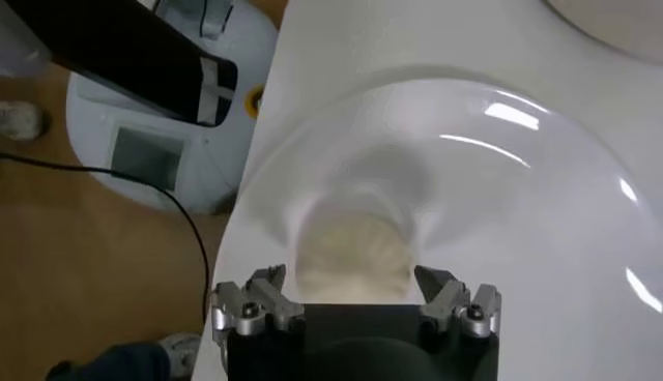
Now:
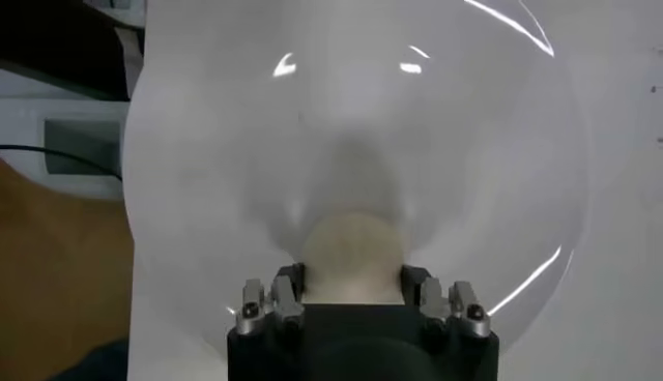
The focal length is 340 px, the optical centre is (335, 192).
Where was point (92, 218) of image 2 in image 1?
[136, 218]
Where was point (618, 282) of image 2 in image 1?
out of view
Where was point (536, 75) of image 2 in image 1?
[631, 249]
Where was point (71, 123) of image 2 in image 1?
[142, 134]
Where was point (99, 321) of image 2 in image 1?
[119, 316]
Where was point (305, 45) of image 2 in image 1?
[403, 173]
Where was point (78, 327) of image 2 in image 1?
[98, 317]
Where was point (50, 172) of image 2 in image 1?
[112, 175]
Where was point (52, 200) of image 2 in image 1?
[104, 193]
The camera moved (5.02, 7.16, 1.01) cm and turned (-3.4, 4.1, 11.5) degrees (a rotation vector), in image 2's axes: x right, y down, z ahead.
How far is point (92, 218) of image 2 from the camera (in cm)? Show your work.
In image 1: (136, 218)
Lens distortion: small
Without the rotation = (136, 218) rotated by (3.4, -4.1, -11.5) degrees = (111, 242)
Disparity in y = 242 − 218 = 24 px
Pixels from centre = 242 − 192 = 50 px
Depth = (focal length × move down − pixels from centre × move ahead) / disparity = (340 × 7.16 − 50 × 1.01) / 24 = (2434.4 − 50.5) / 24 = 2383.9 / 24 = 99.3 cm
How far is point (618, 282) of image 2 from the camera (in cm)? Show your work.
In image 1: out of view, so can't triangulate
Depth ≈ 25.7 cm
